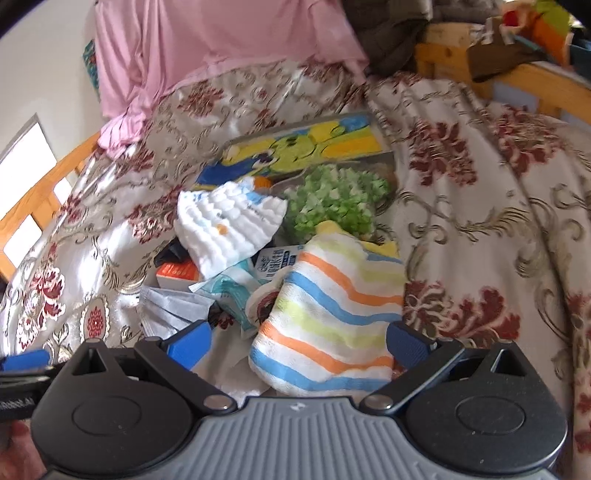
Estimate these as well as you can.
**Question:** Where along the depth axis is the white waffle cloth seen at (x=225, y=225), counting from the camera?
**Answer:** 29.7 cm

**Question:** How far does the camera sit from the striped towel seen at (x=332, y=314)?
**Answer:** 22.9 cm

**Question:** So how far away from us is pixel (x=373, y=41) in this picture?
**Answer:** 61.1 cm

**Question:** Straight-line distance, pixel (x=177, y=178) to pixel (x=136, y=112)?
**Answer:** 54.1 cm

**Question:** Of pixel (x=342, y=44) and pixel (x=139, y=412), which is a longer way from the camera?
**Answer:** pixel (x=342, y=44)

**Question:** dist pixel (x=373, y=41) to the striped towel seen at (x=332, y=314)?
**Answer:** 81.7 cm

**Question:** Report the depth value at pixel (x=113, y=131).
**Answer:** 73.2 cm

